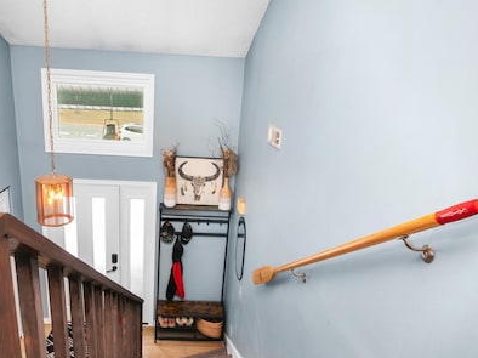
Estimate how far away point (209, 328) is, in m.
4.254
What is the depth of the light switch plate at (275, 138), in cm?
256.6
